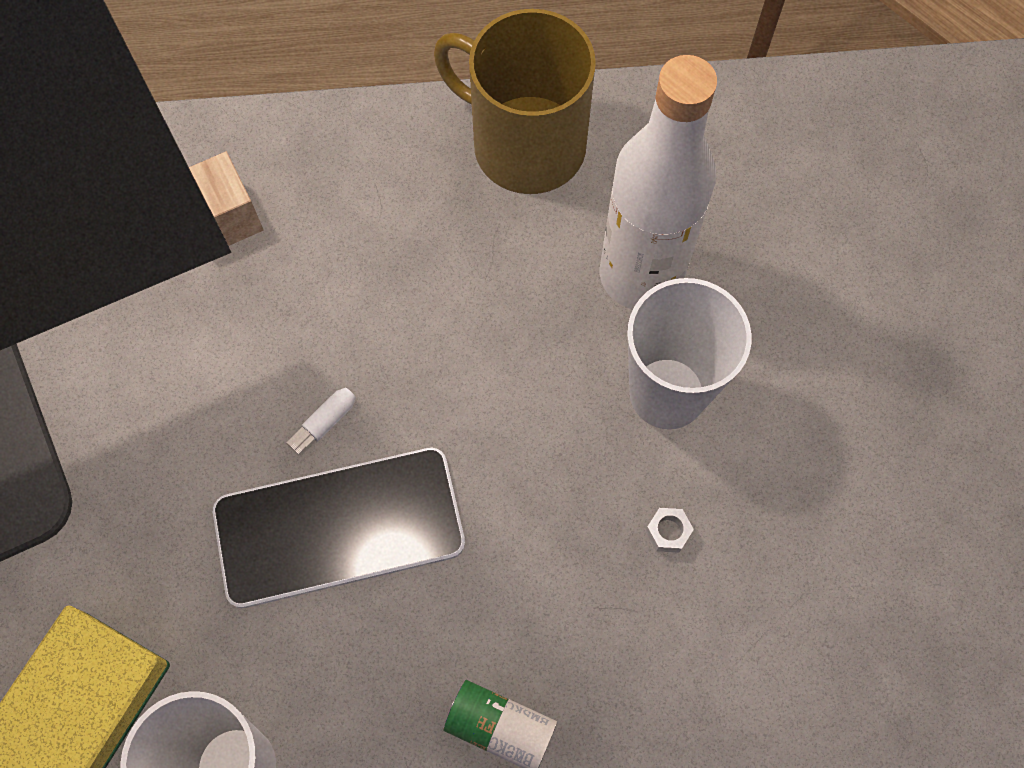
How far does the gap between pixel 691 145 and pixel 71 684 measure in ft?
1.576

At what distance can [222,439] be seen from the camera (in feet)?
2.552

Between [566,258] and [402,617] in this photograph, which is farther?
[566,258]

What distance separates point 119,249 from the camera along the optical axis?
0.648 metres

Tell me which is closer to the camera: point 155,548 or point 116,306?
point 155,548

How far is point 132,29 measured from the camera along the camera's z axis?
2009 mm

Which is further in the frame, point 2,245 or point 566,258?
point 566,258

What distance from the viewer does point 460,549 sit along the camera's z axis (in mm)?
745

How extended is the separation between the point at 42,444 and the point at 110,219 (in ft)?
0.712

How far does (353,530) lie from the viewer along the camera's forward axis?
74.8 centimetres

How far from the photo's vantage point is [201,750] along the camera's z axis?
0.702 meters

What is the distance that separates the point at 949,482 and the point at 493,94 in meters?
0.416

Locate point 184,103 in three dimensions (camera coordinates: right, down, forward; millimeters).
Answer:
(-245, -210, 868)

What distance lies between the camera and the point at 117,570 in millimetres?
748

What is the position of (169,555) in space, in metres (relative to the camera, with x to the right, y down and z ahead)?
(-0.222, 0.111, 0.751)

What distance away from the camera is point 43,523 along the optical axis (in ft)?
2.454

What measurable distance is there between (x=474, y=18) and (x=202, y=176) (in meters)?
1.324
